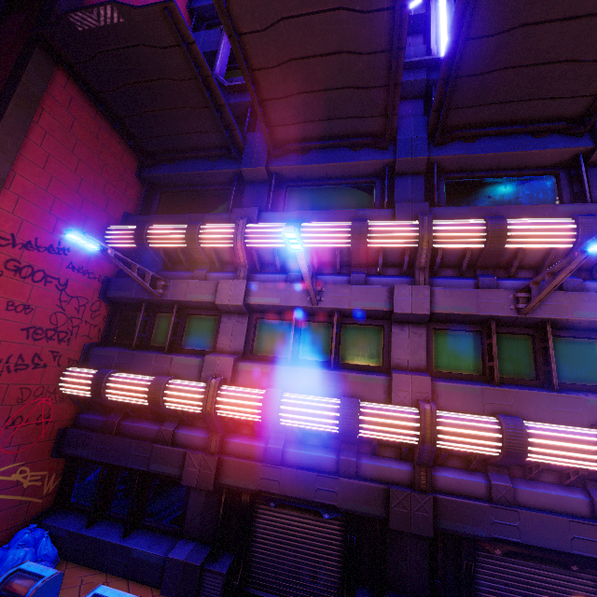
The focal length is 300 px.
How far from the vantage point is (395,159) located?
29.6 feet

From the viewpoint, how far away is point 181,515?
26.4 ft

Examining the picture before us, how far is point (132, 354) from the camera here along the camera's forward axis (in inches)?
353

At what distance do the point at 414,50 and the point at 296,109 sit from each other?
4.90 meters

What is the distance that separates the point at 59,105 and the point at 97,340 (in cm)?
689

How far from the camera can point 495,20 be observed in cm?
624

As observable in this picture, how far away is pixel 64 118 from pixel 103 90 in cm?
142

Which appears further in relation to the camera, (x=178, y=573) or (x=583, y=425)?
(x=178, y=573)

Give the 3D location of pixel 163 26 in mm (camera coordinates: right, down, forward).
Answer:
(-3150, -6355, 6977)

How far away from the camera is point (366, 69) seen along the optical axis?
24.5ft

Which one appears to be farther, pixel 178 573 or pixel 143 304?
pixel 143 304

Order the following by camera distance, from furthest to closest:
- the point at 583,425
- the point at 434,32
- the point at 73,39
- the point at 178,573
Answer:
the point at 434,32 → the point at 73,39 → the point at 178,573 → the point at 583,425

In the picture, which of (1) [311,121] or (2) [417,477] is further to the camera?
(1) [311,121]

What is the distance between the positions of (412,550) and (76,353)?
10.3 meters

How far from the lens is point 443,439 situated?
6250mm

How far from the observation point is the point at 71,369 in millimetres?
8719

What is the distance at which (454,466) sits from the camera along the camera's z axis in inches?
270

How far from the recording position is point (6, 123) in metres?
6.99

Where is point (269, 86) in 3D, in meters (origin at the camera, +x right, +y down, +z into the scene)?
(-0.80, -5.80, 8.16)

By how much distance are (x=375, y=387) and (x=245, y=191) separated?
300 inches

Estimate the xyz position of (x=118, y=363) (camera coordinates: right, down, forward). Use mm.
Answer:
(-5409, 1953, 8992)

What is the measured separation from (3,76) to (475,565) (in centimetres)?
1625

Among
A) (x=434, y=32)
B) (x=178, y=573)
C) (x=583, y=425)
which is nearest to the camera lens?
(x=583, y=425)
